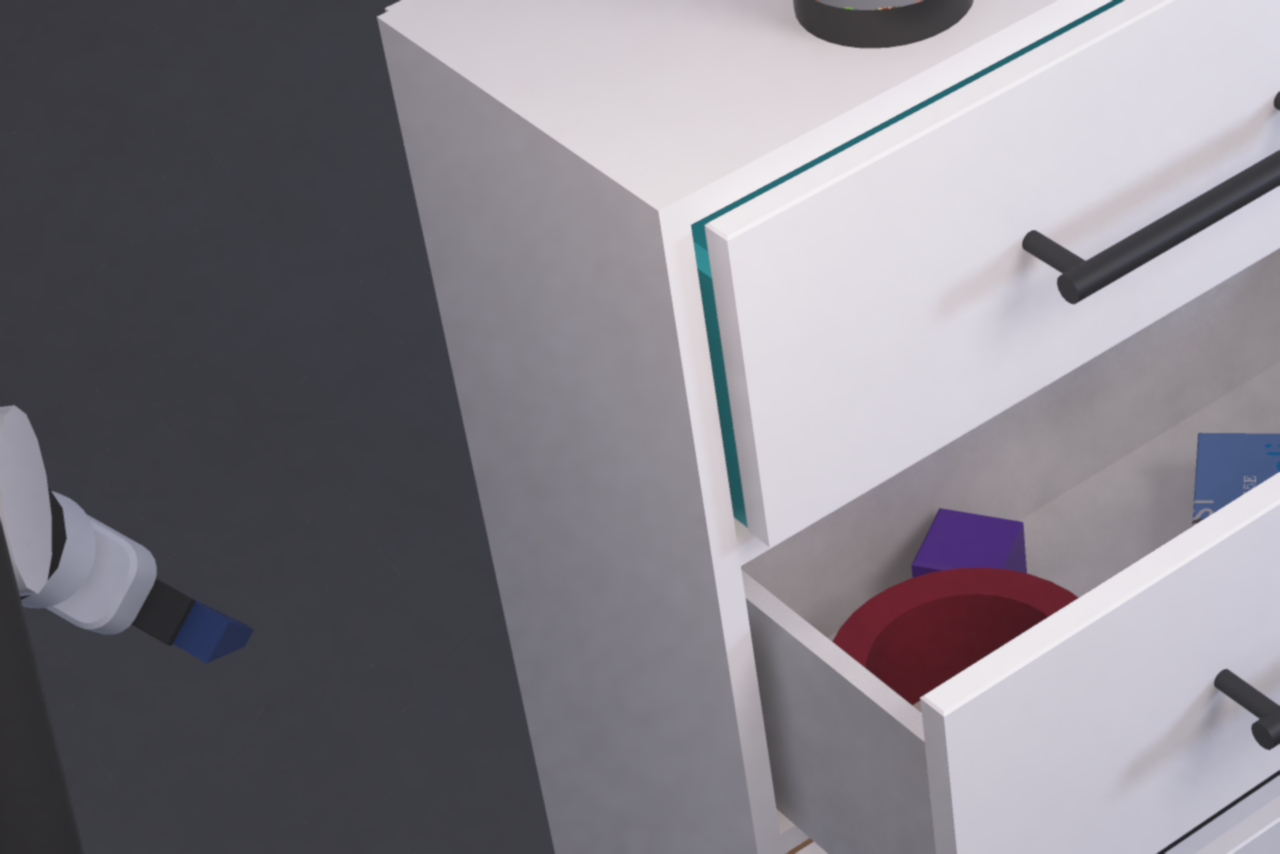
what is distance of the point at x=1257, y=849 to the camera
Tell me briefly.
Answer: It's roughly 1.35 m from the lens.
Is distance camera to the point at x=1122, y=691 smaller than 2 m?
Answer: yep
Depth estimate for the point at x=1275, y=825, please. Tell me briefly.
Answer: It's roughly 1.35 m from the lens.
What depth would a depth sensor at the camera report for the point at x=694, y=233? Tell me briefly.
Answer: It's about 1.21 m away.
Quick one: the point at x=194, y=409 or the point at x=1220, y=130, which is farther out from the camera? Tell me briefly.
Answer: I'd go with the point at x=194, y=409.
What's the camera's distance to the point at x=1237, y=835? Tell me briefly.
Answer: Maybe 1.34 m.
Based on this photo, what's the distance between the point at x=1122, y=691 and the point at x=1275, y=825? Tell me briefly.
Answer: Straight line: 0.31 m.
